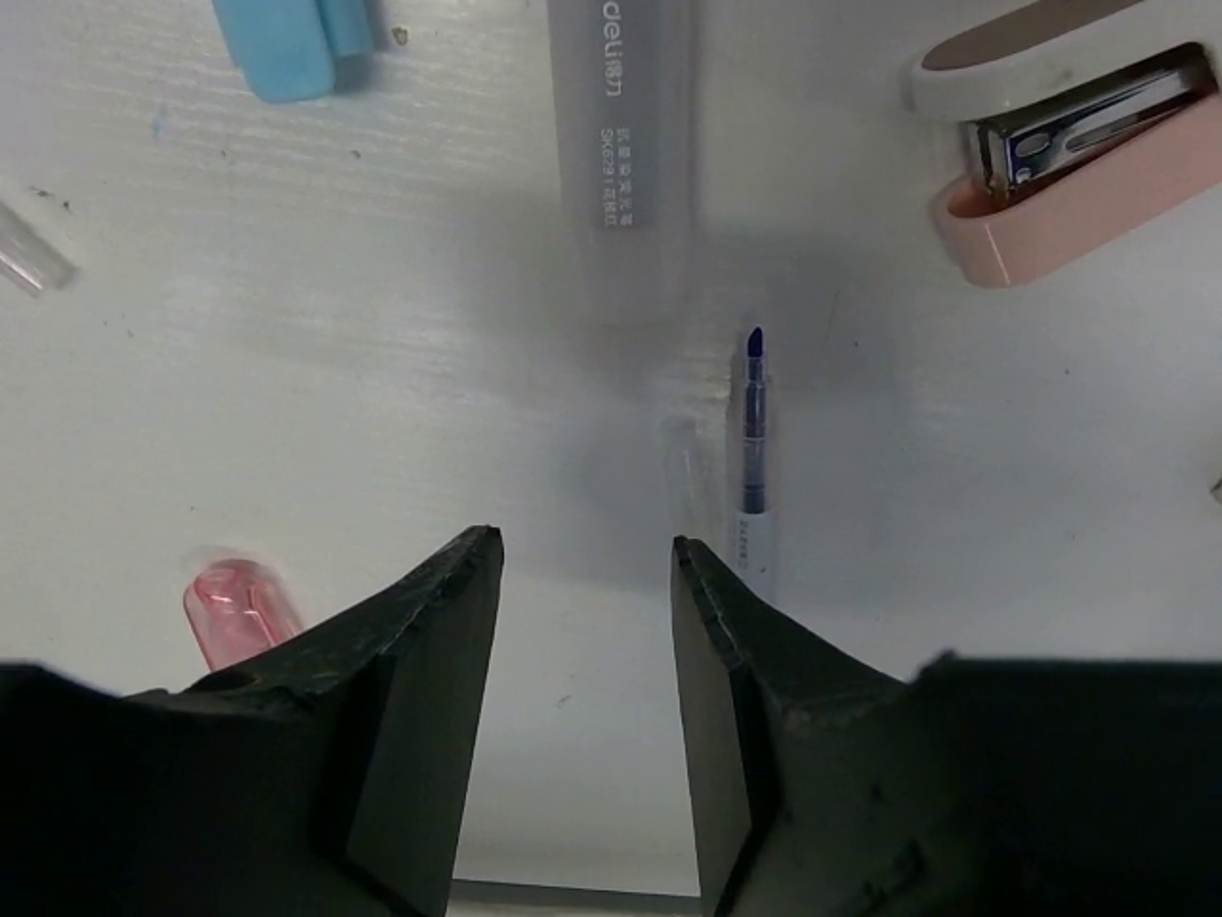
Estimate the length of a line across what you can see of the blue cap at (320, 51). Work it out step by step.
Real span ≈ 2.2 cm
Endpoints: (230, 51), (371, 51)
Span in the image = 371 − 230 = 141 px
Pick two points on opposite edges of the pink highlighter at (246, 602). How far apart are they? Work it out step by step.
Real span ≈ 2.5 cm
Endpoints: (193, 630), (282, 585)
Span in the image = √((282 − 193)² + (630 − 585)²) = 100 px
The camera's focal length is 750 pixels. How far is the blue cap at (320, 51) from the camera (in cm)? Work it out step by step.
Depth = focal length × real span / span in the image = 750 × 2.2 / 141 = 11.7 cm
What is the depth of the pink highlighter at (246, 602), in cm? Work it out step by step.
Depth = focal length × real span / span in the image = 750 × 2.5 / 100 = 18.8 cm
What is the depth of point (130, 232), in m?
0.15
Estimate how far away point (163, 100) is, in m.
0.14
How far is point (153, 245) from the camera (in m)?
0.15
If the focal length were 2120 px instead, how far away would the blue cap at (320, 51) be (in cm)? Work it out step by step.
Depth = focal length × real span / span in the image = 2120 × 2.2 / 141 = 33.1 cm
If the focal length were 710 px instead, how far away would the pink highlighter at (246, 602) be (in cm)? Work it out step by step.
Depth = focal length × real span / span in the image = 710 × 2.5 / 100 = 17.8 cm
